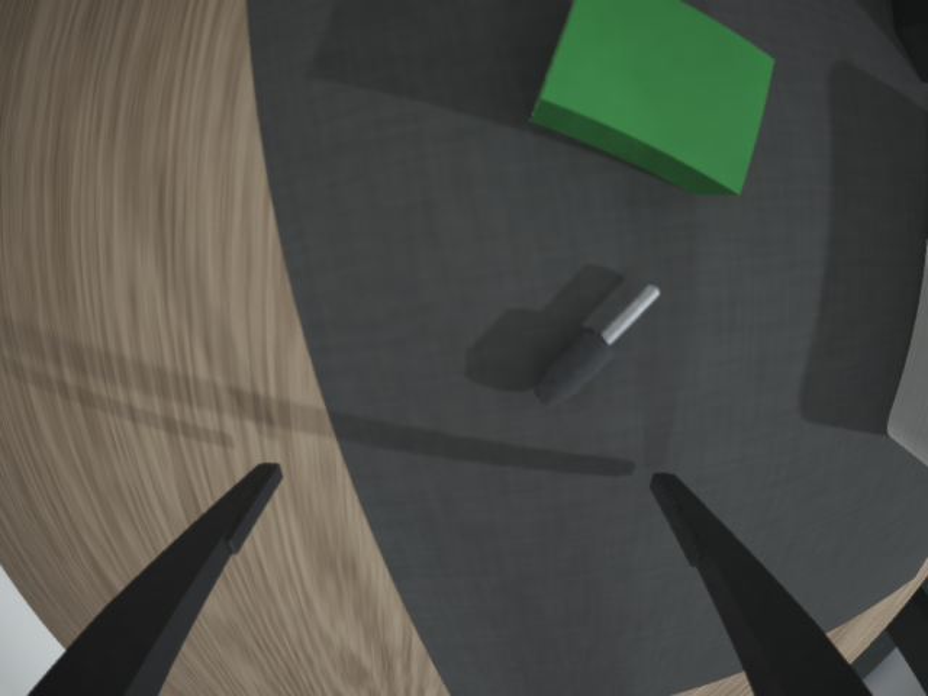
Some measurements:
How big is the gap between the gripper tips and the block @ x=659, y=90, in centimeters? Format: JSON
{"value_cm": 10.3}

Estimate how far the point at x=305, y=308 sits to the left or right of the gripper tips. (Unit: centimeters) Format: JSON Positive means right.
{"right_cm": -4.1}

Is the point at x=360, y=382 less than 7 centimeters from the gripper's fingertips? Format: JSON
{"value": true}

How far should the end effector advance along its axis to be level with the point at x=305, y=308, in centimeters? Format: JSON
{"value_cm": 0.8}

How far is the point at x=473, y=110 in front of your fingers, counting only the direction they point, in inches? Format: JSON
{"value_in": 0.3}

